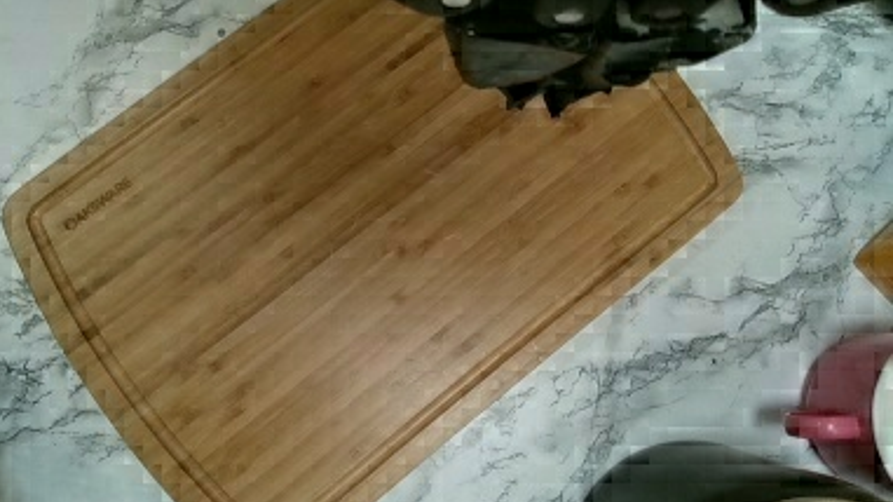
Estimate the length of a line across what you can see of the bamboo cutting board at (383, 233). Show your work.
Actual span ≈ 29.3 cm
Endpoints: (237, 34), (501, 393)
Span in pixels = √((501 − 237)² + (393 − 34)²) = 446 px
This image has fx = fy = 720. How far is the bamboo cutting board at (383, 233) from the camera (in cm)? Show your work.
Depth = focal length × actual span / span in pixels = 720 × 29.3 / 446 = 47.3 cm
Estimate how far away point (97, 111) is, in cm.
49.3
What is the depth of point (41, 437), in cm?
45.0
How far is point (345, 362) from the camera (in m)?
0.449
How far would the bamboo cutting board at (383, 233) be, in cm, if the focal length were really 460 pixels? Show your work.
Depth = focal length × actual span / span in pixels = 460 × 29.3 / 446 = 30.2 cm
